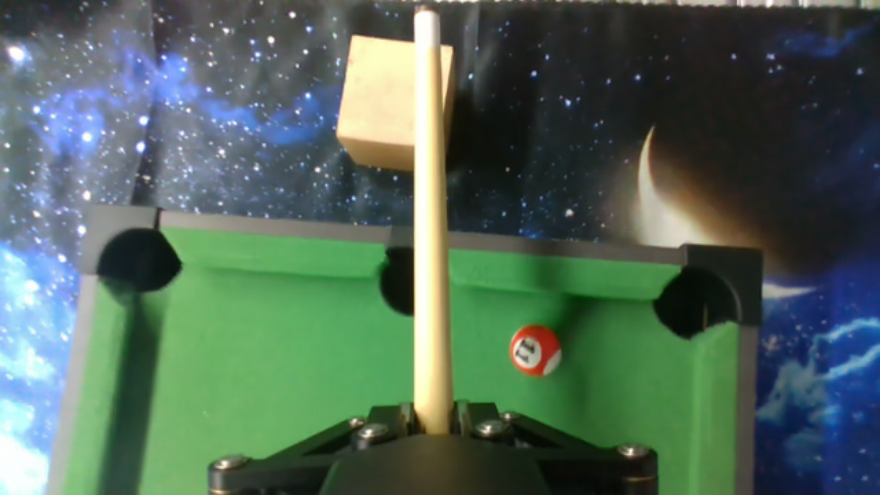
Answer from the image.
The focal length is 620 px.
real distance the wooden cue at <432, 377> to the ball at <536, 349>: 13.8 cm
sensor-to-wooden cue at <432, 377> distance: 16.7 cm
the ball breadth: 2.4 cm
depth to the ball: 29.6 cm
